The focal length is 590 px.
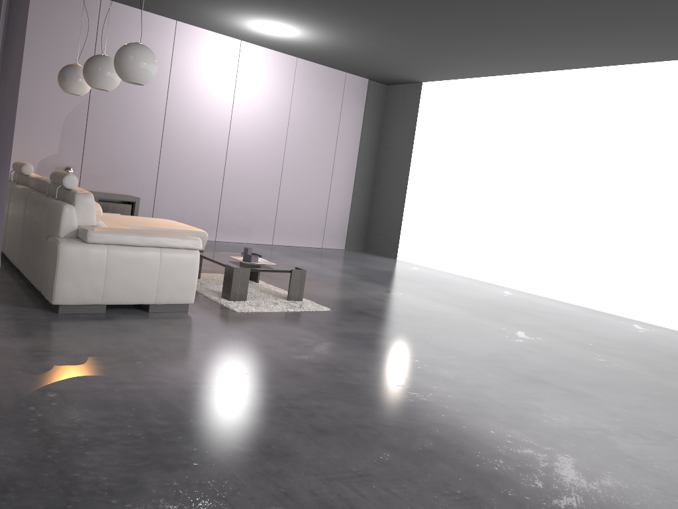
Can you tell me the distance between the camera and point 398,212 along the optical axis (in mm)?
10048

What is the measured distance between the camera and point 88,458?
192 centimetres

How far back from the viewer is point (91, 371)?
272 centimetres

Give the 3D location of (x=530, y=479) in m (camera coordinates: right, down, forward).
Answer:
(0.73, 0.97, 2.23)

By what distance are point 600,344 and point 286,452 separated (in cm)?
379

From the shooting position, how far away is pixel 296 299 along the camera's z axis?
5.02m

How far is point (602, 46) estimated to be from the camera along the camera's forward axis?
655 cm

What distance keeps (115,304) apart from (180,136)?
4.87m

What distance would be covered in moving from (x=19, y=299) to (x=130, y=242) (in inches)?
32.4

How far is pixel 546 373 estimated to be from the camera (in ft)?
12.6

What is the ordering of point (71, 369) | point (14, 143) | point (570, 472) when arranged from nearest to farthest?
point (570, 472) < point (71, 369) < point (14, 143)

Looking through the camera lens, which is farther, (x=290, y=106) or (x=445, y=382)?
(x=290, y=106)

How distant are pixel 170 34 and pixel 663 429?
24.1 feet

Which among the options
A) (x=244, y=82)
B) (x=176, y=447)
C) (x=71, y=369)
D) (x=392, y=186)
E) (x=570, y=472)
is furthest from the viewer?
(x=392, y=186)

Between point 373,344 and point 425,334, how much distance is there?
0.68 m

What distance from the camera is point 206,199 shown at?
8.63 meters

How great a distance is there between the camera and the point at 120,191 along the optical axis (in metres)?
7.87

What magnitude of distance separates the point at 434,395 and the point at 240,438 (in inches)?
47.5

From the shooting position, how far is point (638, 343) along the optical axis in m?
5.35

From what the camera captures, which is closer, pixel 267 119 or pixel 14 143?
pixel 14 143

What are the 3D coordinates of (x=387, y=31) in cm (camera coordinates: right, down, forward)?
(59, -236, 713)

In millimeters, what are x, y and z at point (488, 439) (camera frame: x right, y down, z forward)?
(654, 938, 2569)

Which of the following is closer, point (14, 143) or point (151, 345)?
point (151, 345)
